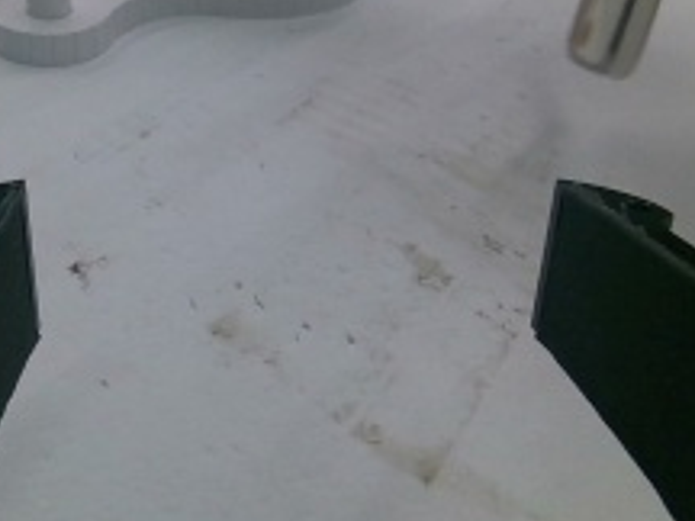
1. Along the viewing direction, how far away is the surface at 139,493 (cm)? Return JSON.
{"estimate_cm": 17.1}
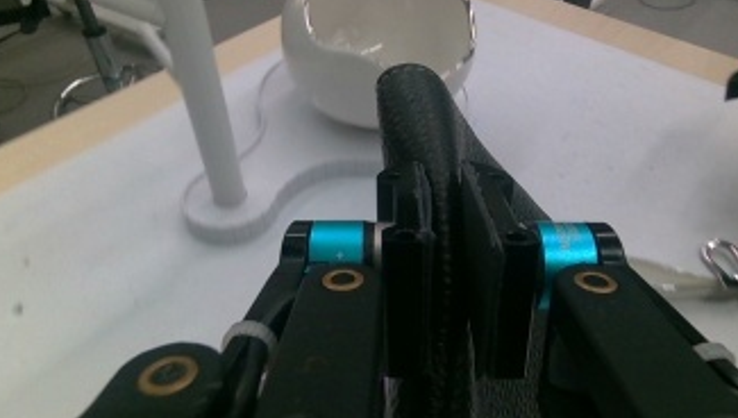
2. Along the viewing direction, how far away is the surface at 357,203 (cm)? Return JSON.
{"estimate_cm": 33.3}
